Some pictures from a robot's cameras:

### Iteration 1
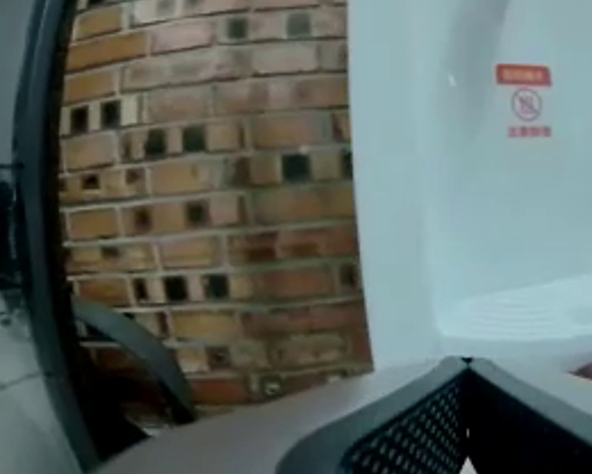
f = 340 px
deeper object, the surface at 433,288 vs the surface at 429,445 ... surface at 433,288
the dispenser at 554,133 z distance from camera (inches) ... 5.5
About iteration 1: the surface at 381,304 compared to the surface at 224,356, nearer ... surface at 381,304

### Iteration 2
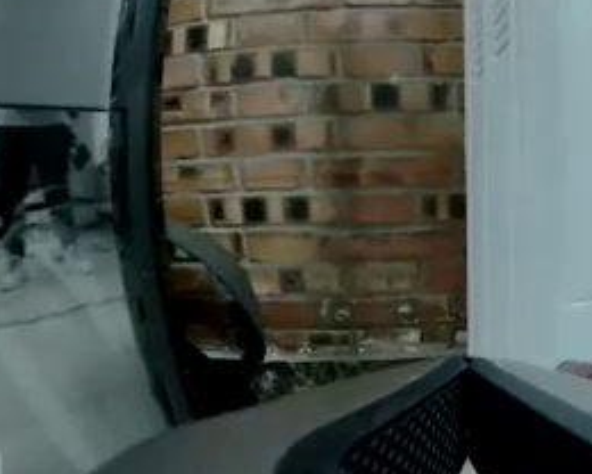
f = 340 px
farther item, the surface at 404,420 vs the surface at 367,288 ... surface at 367,288

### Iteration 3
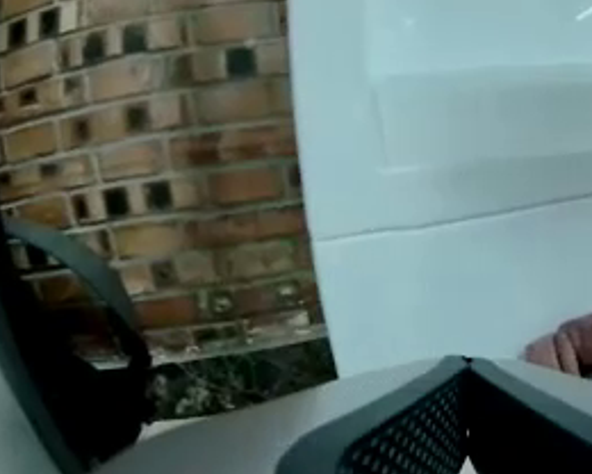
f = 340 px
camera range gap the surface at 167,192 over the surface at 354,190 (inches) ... 17.6
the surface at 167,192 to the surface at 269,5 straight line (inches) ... 12.6
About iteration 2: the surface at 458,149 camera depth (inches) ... 19.2

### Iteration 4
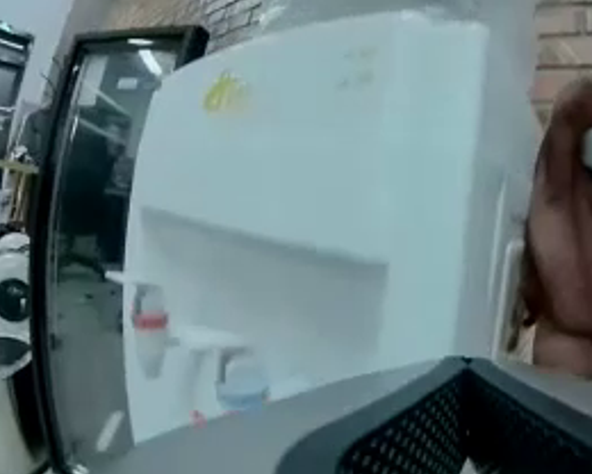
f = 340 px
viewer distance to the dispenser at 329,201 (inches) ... 5.5
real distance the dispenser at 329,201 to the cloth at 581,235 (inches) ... 6.1
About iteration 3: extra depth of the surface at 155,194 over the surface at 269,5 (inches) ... 3.5
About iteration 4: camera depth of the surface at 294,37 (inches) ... 6.5
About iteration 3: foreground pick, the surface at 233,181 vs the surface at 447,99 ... surface at 447,99
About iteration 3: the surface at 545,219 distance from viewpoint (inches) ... 4.7
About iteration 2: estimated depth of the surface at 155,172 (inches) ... 13.0
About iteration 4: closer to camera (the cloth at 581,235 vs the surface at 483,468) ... surface at 483,468
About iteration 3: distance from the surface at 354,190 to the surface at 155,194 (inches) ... 20.1
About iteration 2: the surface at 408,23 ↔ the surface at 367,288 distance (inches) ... 17.6
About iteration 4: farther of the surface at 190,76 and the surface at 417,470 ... surface at 190,76
